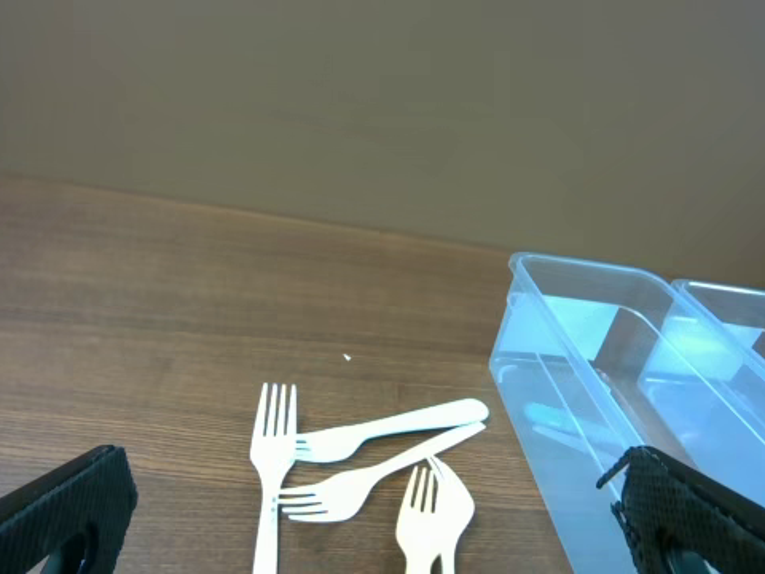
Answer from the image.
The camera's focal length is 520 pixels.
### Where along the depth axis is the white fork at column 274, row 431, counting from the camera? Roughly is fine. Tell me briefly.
I'd say 326 millimeters.

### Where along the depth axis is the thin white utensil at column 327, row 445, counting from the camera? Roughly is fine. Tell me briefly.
I'd say 319 millimeters.

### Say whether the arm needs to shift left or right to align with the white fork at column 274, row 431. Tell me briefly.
I'm going with left.

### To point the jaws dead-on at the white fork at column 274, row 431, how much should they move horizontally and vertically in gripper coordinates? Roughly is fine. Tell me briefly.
Go 64 millimeters to the left and 153 millimeters down.

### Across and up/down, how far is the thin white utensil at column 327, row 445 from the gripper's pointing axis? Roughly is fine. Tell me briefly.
You'd move 30 millimeters to the left and 155 millimeters down.

